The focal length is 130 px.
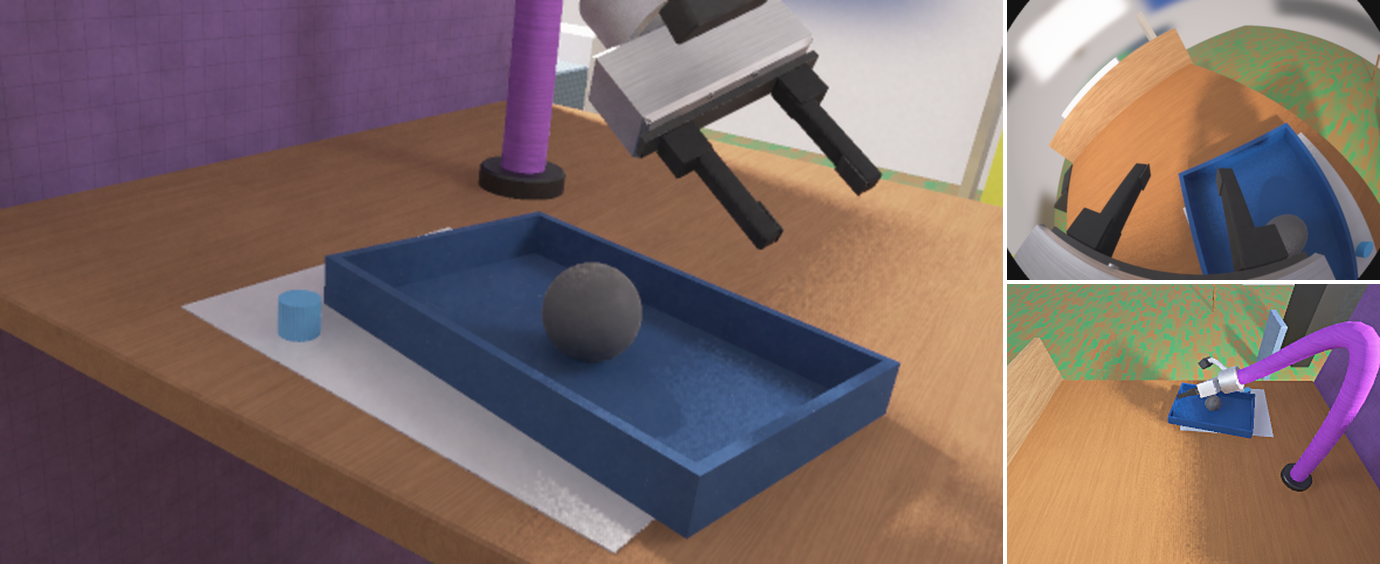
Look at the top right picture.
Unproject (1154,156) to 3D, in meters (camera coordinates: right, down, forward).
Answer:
(-0.097, 0.042, 0.324)

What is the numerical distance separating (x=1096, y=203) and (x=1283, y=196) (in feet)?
1.610

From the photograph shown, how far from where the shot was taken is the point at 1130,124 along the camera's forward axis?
1.559 feet

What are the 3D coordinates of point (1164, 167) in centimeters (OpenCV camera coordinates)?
(-6.5, 6.1, 29.3)

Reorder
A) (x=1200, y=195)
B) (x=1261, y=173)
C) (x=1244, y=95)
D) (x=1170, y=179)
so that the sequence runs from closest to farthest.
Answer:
(x=1261, y=173), (x=1200, y=195), (x=1170, y=179), (x=1244, y=95)

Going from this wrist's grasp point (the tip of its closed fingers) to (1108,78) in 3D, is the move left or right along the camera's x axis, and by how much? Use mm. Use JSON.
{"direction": "left", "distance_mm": 365}

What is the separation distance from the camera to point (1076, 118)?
1.586 ft

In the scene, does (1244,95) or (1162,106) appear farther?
(1162,106)

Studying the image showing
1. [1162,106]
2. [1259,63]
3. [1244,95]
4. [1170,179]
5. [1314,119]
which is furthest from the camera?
[1259,63]

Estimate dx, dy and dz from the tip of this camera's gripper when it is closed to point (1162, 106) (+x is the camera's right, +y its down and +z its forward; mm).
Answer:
(-96, -145, 326)

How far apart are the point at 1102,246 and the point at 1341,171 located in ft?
1.047

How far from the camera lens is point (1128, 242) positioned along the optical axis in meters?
0.212

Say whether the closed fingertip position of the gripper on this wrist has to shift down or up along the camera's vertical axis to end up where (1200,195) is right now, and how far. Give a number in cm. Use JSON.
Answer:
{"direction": "down", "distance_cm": 6.7}

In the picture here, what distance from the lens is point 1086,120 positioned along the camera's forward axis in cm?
51.8

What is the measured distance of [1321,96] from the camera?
3.280 ft

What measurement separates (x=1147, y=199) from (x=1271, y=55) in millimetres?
2723

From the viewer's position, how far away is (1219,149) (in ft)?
0.868

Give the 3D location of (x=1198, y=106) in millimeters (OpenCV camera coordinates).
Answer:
(14, -92, 366)

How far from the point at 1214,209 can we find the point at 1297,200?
138 millimetres

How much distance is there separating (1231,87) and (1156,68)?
1.250 ft

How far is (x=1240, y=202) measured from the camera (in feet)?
0.246

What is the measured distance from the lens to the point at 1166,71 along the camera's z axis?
575 mm

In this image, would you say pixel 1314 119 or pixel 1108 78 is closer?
pixel 1108 78

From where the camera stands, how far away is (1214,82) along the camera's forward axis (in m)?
0.411

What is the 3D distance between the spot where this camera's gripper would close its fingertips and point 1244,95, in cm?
28.9

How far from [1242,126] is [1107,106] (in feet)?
1.959

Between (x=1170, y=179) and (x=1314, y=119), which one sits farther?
(x=1314, y=119)
